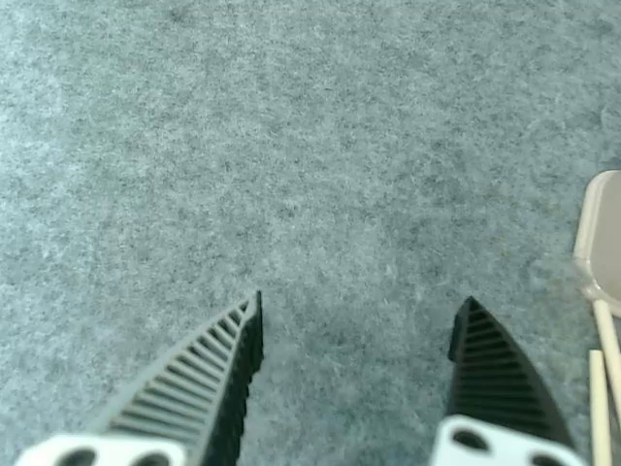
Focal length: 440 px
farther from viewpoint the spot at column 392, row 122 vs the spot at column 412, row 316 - The spot at column 392, row 122.
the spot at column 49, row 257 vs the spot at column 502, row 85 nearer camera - The spot at column 49, row 257.
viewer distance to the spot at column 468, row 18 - 24.1 cm.
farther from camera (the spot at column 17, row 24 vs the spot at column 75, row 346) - The spot at column 17, row 24.
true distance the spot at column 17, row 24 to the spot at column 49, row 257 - 12.5 cm.
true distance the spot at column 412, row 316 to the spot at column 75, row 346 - 13.7 cm.
